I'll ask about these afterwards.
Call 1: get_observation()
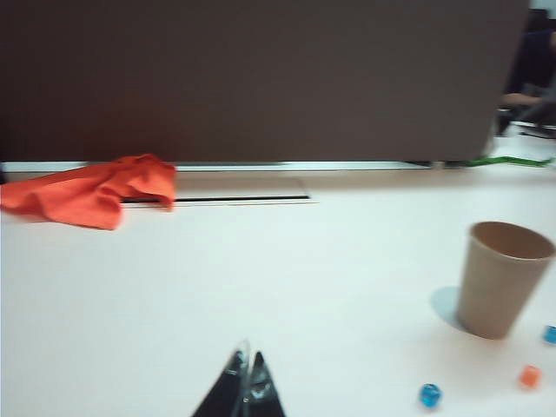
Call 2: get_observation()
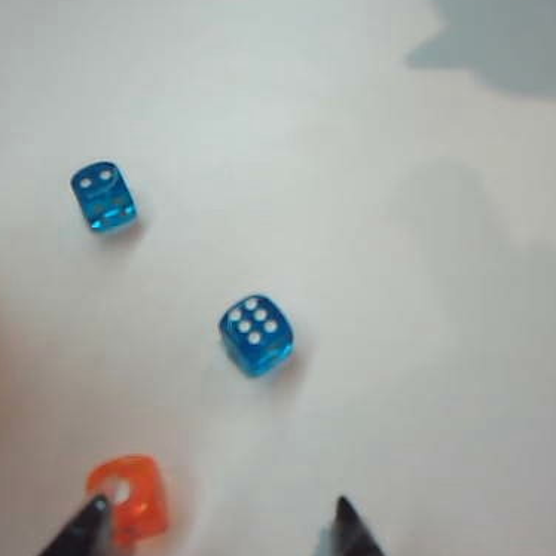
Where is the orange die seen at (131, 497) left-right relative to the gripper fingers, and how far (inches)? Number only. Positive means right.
-0.7
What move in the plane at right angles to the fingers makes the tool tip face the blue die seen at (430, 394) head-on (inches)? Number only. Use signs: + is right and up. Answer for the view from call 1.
(4.5, -7.2)
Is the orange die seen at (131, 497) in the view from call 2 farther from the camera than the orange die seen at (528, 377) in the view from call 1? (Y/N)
N
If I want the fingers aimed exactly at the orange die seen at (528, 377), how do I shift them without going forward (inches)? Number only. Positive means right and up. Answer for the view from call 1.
(8.0, -7.6)
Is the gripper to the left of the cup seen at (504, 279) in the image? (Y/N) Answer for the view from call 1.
Y
